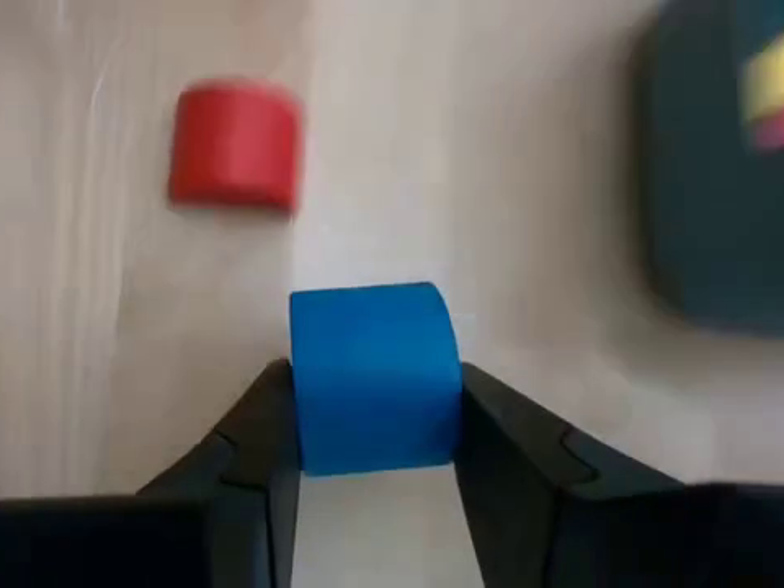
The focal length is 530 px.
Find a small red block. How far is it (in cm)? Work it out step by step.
Position in the image: (237, 131)
Edge pixels: (173, 138), (300, 148)
Size in pixels = √((300 − 173)² + (148 − 138)²) = 127 px
Physical size ≈ 3.5 cm
Depth = focal length × physical size ÷ size in pixels = 530 × 3.5 ÷ 127 = 14.6 cm
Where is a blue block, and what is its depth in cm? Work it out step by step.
Position in the image: (378, 386)
Edge pixels: (369, 289), (385, 467)
Size in pixels = √((385 − 369)² + (467 − 289)²) = 179 px
Physical size ≈ 3.3 cm
Depth = focal length × physical size ÷ size in pixels = 530 × 3.3 ÷ 179 = 9.8 cm
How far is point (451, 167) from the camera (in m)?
0.168
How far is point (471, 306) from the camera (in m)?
0.162
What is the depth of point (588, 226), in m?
0.172
